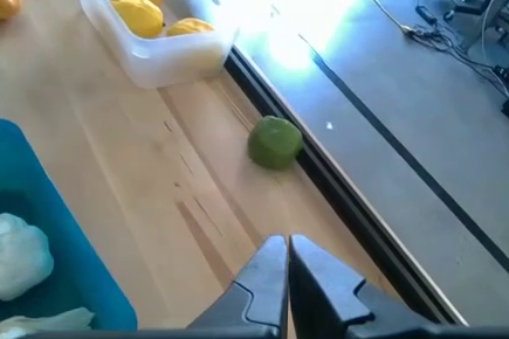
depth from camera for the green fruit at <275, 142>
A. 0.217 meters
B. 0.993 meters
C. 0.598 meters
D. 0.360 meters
D
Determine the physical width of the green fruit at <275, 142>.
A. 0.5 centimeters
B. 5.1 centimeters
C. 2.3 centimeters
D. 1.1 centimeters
B
